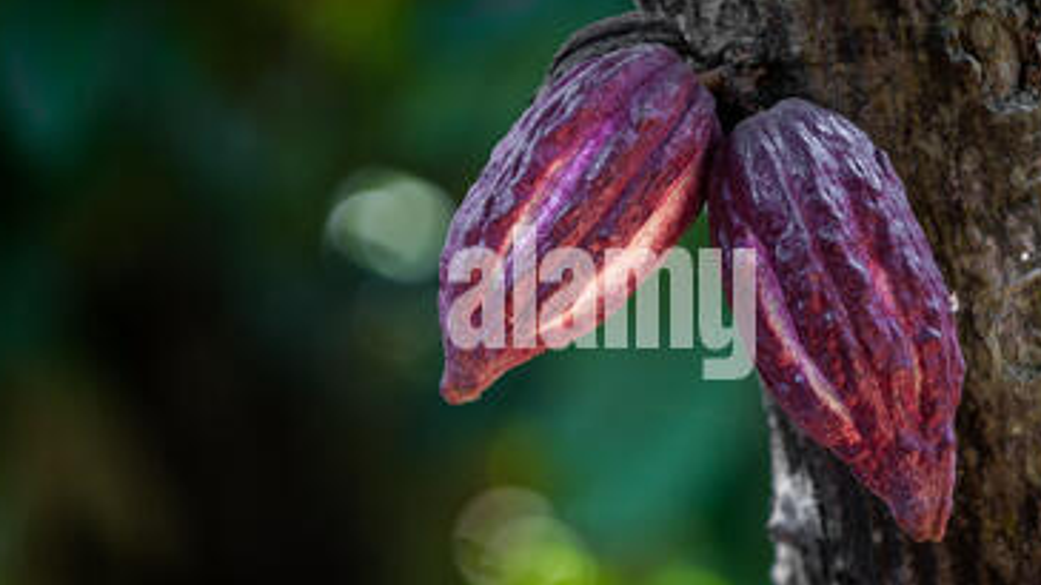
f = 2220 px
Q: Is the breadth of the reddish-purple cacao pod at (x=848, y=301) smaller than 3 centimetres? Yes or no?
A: no
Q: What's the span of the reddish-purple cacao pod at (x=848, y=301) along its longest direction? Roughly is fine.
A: 17 centimetres
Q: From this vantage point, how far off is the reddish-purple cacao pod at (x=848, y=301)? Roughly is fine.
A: 83 centimetres
